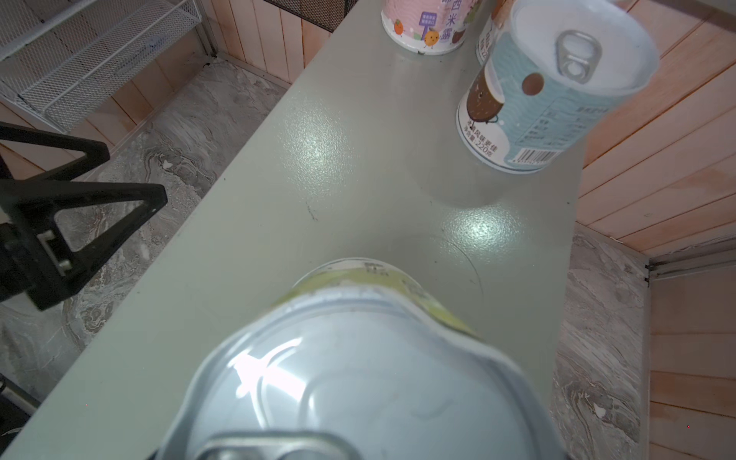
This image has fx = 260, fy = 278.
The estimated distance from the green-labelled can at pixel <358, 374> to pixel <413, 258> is 3.5in.
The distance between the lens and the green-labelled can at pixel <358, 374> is 2.7in.
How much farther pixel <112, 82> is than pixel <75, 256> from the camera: 11.3in.
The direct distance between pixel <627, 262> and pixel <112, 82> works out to 41.7in.
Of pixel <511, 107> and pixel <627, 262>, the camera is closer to pixel <511, 107>.
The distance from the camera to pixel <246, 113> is 24.2in.
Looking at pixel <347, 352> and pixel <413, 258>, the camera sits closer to pixel <347, 352>.
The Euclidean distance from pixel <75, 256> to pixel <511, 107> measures 10.5in.
